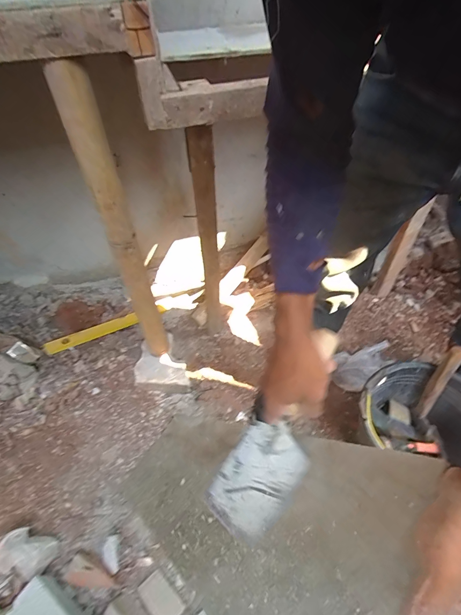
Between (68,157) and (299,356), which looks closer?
(299,356)

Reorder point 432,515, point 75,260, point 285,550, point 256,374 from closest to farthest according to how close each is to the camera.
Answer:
point 432,515
point 285,550
point 256,374
point 75,260

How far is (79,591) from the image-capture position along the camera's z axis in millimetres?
673

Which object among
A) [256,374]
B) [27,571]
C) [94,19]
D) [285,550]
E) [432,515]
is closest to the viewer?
[432,515]

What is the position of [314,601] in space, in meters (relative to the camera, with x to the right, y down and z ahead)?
(0.079, 0.278, 0.295)

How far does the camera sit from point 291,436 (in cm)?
44.0

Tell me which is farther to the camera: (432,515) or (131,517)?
(131,517)

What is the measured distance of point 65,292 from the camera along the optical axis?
1341mm

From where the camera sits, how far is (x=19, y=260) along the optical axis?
1.27 meters

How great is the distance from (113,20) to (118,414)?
0.92 m

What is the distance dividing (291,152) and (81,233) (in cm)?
114.7

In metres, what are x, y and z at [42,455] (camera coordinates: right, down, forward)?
(-0.534, 0.422, 0.879)

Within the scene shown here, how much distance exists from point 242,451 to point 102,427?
649 mm

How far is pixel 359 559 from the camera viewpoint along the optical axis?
11.60 inches

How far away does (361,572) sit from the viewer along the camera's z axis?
0.28 m

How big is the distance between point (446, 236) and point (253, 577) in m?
1.48

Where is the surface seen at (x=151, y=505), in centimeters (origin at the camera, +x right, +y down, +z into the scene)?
(-16.3, 40.8, 64.1)

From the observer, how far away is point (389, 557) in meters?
0.28

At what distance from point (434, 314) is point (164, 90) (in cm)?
111.2

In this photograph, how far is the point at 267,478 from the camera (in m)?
0.42

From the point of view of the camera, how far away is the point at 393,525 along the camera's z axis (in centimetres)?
29.8

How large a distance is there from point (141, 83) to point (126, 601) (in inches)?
39.22

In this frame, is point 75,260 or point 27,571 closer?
point 27,571
